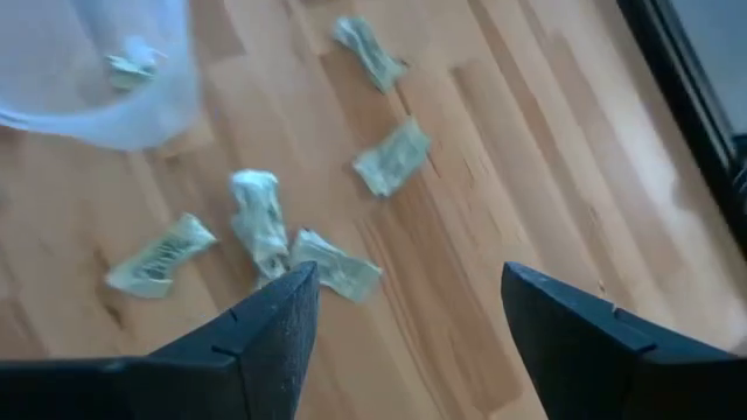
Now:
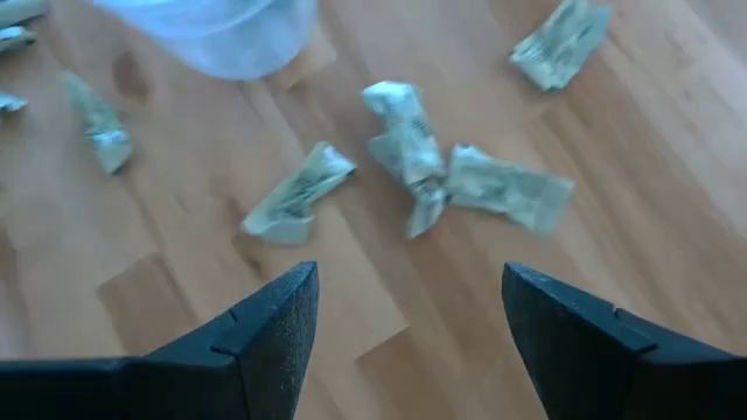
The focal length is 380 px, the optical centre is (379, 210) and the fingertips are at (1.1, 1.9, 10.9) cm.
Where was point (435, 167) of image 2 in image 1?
[281, 249]
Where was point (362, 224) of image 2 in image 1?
[217, 288]
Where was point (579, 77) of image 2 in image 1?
[402, 188]
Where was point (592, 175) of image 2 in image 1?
[398, 265]
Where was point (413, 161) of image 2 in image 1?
[264, 243]
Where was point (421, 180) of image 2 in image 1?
[268, 260]
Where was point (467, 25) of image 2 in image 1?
[325, 131]
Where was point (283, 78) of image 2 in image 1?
[162, 150]
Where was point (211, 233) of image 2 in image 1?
[74, 282]
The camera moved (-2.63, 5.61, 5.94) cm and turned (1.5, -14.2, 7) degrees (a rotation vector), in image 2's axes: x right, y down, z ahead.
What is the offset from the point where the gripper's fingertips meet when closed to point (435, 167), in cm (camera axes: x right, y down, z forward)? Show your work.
Match in image 1: (281, 249)
Lens distortion: small
With the camera's turn undone = (281, 249) rotated by (-1.5, 14.2, -7) degrees = (383, 263)
Shift in y = 263 - 167 = 96 px
Pixels from centre = 263 - 210 = 53 px
Depth = (focal length × move down - pixels from centre × move ahead) / shift = (380 × 5.61 - 53 × 5.94) / 96 = (2131.8 - 314.82) / 96 = 1816.98 / 96 = 18.9 cm
Right of the camera = (x - centre x) × depth / focal length = (435 - 379) × 18.9 / 380 = 2.8 cm
Down from the camera = (y - centre y) × depth / focal length = (167 - 210) × 18.9 / 380 = -2.1 cm
From the fingertips = (right, down, depth) - fingertips = (2.8, -2.1, 18.9) - (1.1, 1.9, 10.9) = (1.7, -4.0, 8.0) cm
Between the fingers? no
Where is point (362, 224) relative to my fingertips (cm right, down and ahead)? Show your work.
Match in image 1: (217, 288)
Lens distortion: small
With the camera's turn undone = (217, 288) rotated by (-1.5, 14.2, -7) degrees = (329, 305)
Shift in y = 305 - 224 = 81 px
Pixels from centre = 305 - 210 = 95 px
Depth = (focal length × move down - pixels from centre × move ahead) / shift = (380 × 5.61 - 95 × 5.94) / 81 = (2131.8 - 564.3) / 81 = 1567.5 / 81 = 19.4 cm
Right of the camera = (x - centre x) × depth / focal length = (362 - 379) × 19.4 / 380 = -0.9 cm
Down from the camera = (y - centre y) × depth / focal length = (224 - 210) × 19.4 / 380 = 0.7 cm
From the fingertips = (right, down, depth) - fingertips = (-0.9, 0.7, 19.4) - (1.1, 1.9, 10.9) = (-2.0, -1.2, 8.5) cm
Between the fingers? no
